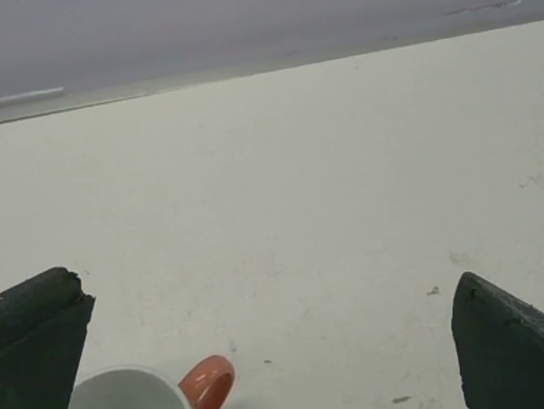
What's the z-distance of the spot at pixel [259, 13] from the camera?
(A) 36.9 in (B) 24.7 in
B
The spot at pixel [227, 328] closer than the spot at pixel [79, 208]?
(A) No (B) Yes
B
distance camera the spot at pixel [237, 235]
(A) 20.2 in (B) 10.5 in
A
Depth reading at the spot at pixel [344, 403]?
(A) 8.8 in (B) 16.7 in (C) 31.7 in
B
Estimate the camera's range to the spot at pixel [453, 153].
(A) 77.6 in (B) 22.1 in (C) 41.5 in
B
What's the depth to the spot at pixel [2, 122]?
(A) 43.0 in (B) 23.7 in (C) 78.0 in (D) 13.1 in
B
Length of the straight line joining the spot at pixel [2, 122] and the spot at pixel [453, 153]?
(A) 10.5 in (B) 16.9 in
B
